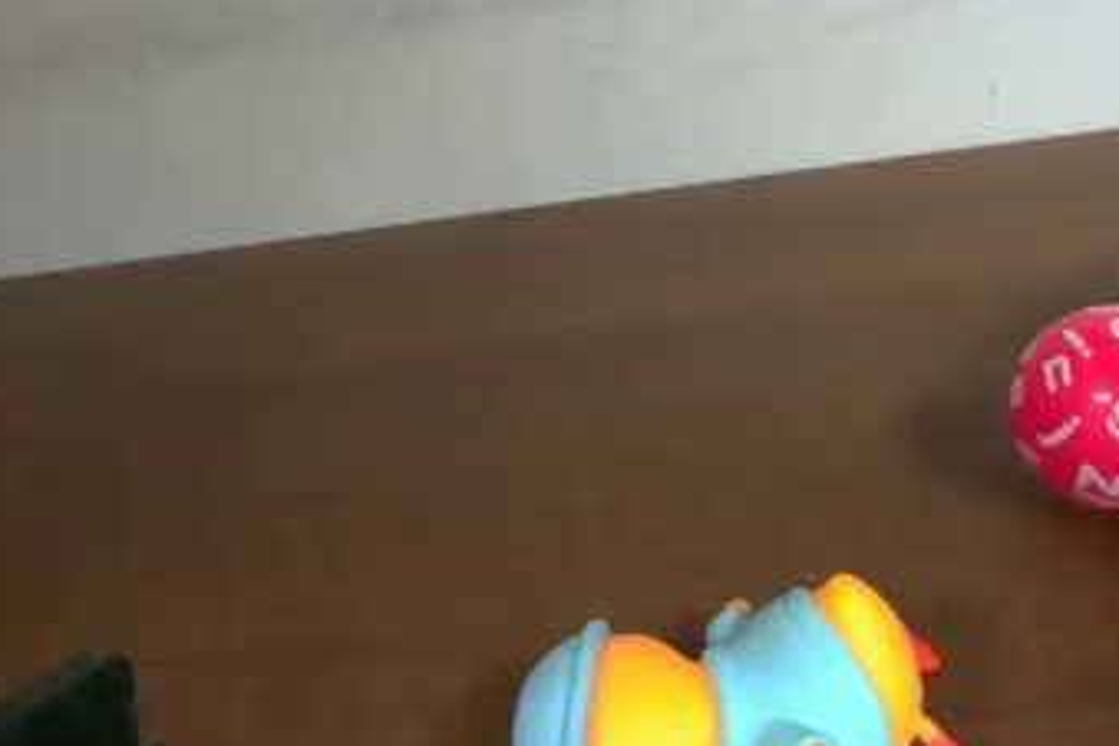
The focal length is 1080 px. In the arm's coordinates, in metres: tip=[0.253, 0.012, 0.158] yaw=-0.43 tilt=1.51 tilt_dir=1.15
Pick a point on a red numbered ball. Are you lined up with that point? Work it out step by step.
Red numbered ball: pixel (1114, 407)
Spot straight below the gripper: below the image
Error right in the image ≈ 0.115 m
Error up in the image ≈ 0.198 m
Image right, in the arm's axes = (cos(yaw), sin(yaw)) = (cos(-0.43), sin(-0.43)) = (0.909, -0.417)
Image up, in the arm's axes = (-sin(yaw), cos(yaw)) = (0.417, 0.909)
Move = error right · image right + error up · image up = 0.115 · (0.909, -0.417) + 0.198 · (0.417, 0.909) = (0.187, 0.132) m
Goal = tip + move = (0.253, 0.012) + (0.187, 0.132) = (0.440, 0.144) m
Distance to move = √(0.187² + 0.132²) = 0.229 m
Lined up (within 0.02 m)? 0.229 ≥ 0.02, so no
